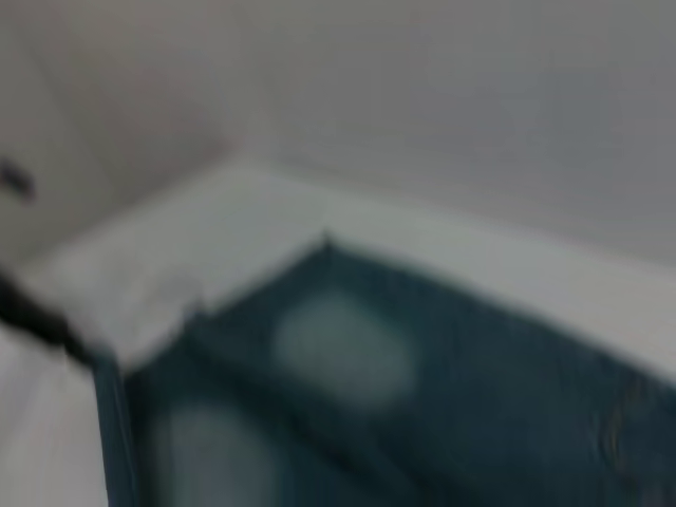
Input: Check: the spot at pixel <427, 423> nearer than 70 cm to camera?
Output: yes
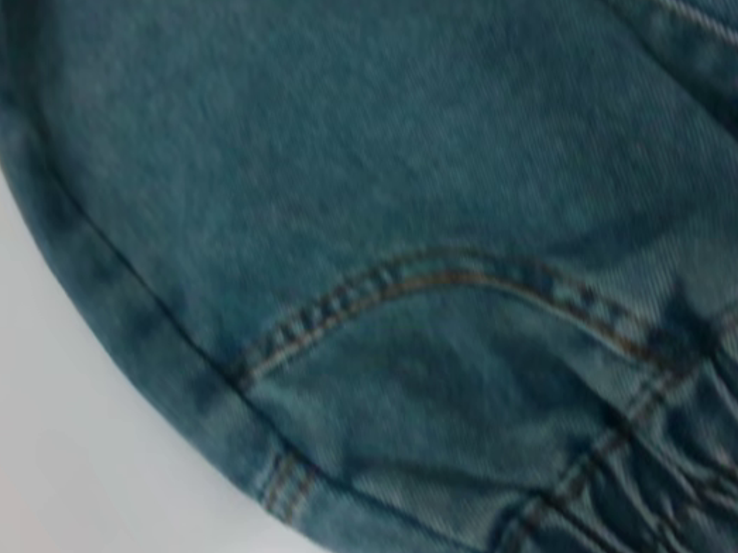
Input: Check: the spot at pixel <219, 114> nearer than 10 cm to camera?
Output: no
